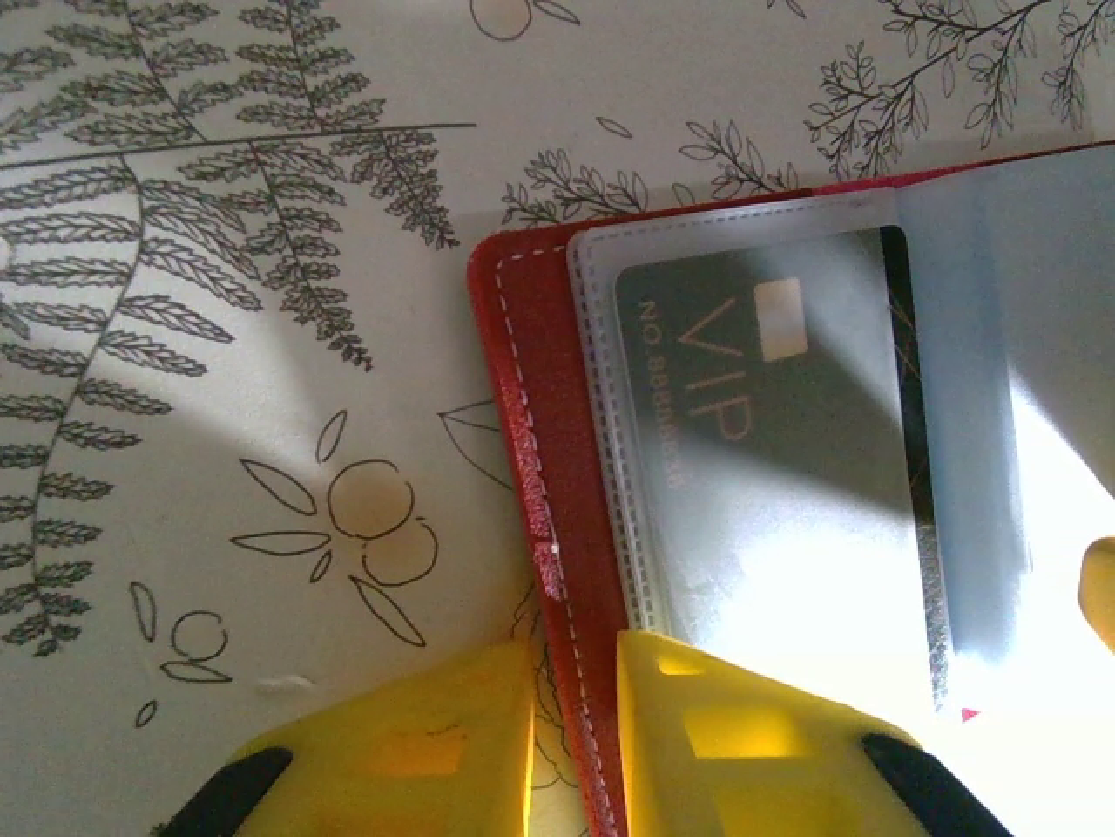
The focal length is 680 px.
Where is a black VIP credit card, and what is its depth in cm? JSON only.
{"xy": [772, 356], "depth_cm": 9.7}
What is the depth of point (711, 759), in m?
0.061
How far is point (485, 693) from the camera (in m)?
0.075
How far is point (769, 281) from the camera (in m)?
0.096
